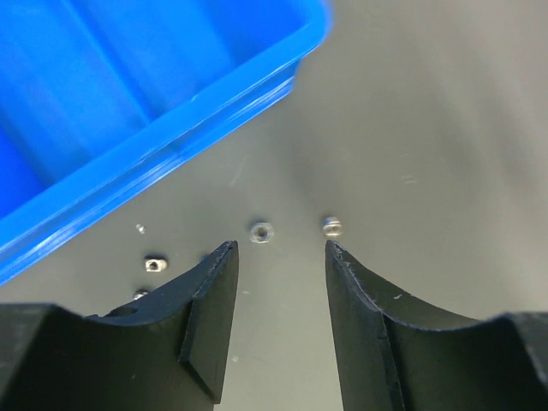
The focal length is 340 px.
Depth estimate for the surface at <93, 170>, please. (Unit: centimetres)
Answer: 13 centimetres.
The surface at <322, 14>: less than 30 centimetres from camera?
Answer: Yes.
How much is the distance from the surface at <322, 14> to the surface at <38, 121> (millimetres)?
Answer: 182 millimetres.
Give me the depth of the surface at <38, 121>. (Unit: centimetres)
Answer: 21 centimetres.
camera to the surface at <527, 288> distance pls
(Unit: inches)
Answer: 10 inches.
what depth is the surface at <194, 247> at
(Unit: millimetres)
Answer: 220 millimetres.
